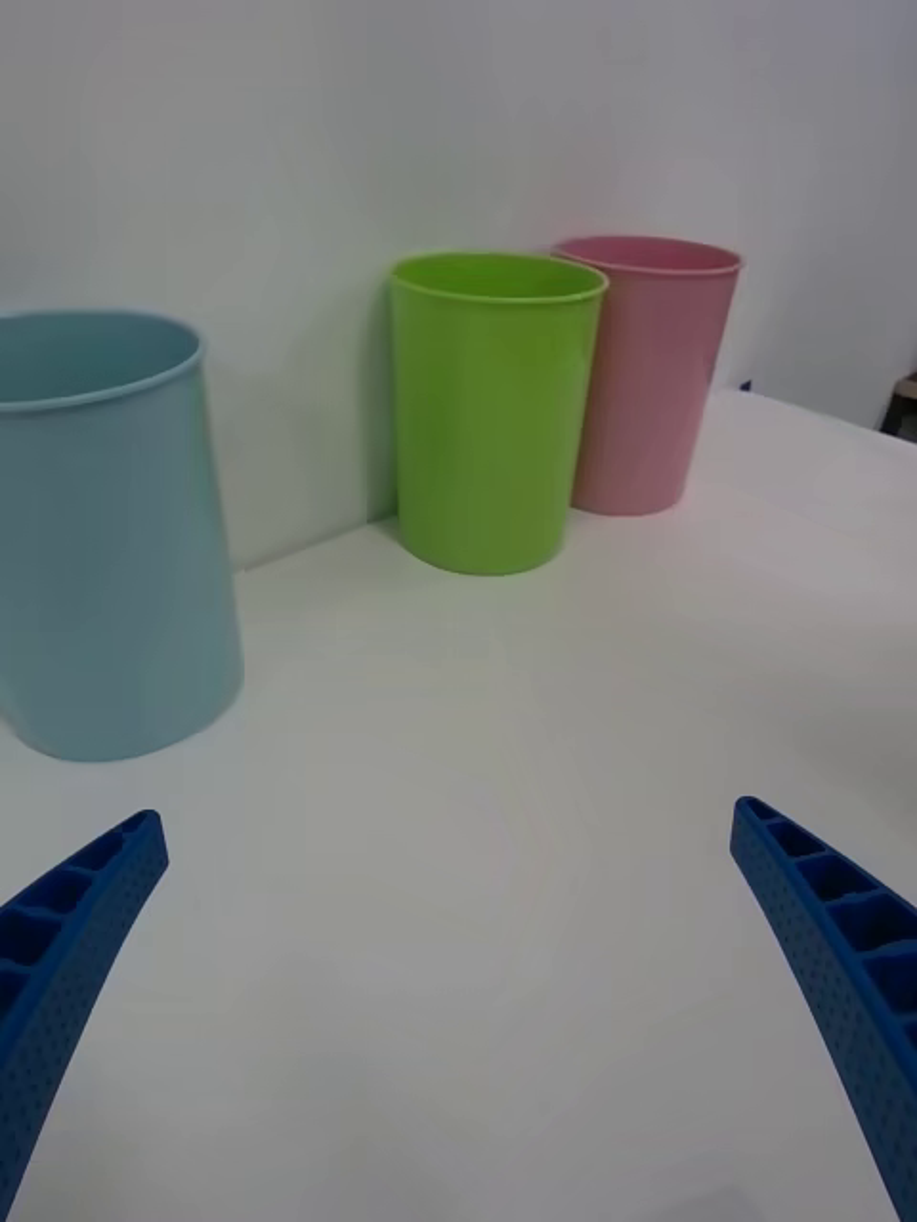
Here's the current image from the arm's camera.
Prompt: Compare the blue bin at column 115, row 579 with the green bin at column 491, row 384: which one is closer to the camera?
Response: the blue bin

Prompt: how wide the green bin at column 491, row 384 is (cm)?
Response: 14.3 cm

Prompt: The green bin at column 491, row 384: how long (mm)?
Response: 258 mm

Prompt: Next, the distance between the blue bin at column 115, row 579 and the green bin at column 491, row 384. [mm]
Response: 288 mm

